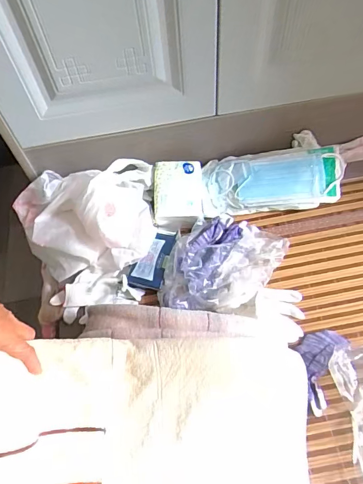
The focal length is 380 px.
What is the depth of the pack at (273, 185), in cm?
80.4
